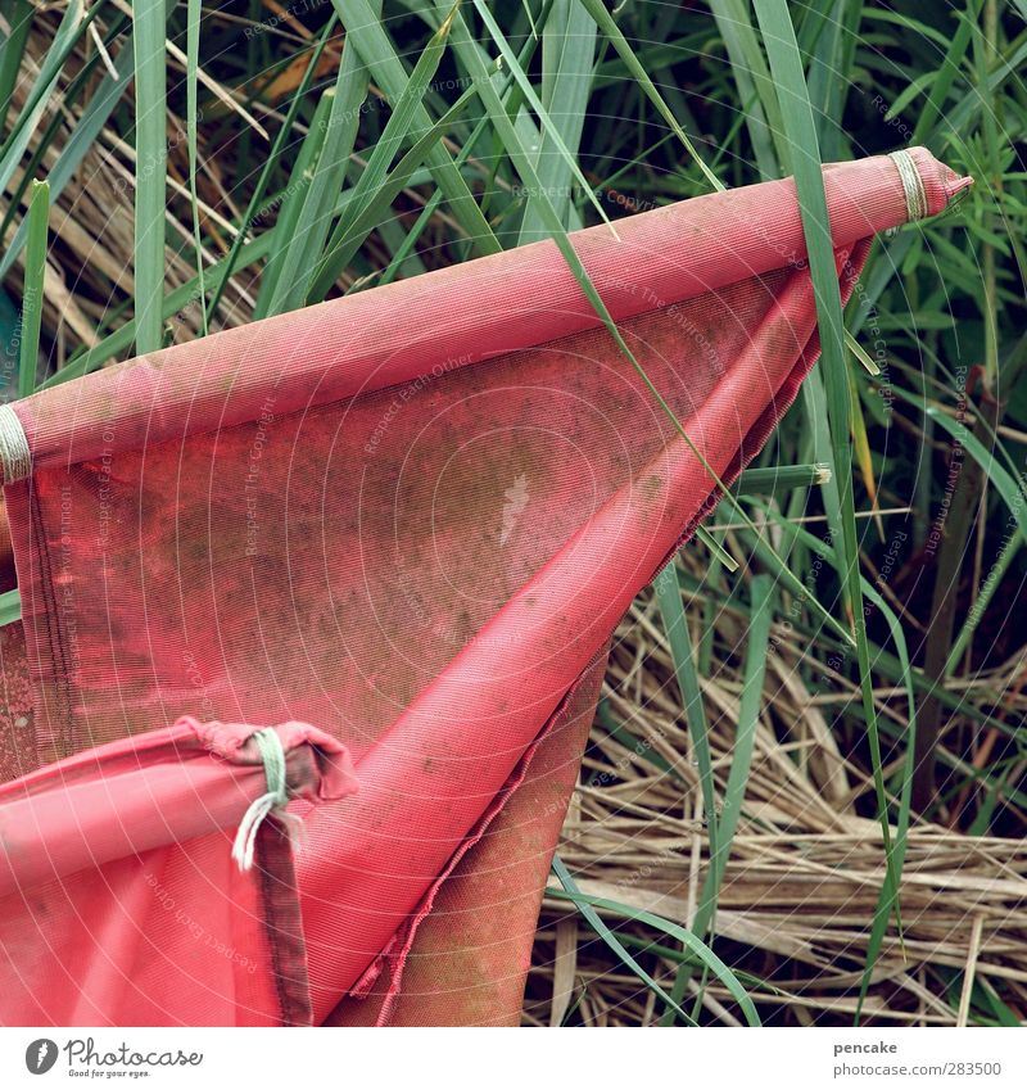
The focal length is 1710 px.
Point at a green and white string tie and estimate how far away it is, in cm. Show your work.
Pixel: (266, 800)
Edge pixels: (248, 869), (277, 732)
Apparent span = sqrt((277 - 248)^2 + (869 - 732)^2) = 140 px
True span ≈ 7.0 cm
Depth = focal length * true span / apparent span = 1710 * 7.0 / 140 = 85.5 cm
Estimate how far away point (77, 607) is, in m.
0.98
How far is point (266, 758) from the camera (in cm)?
85.2
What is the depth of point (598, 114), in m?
1.25
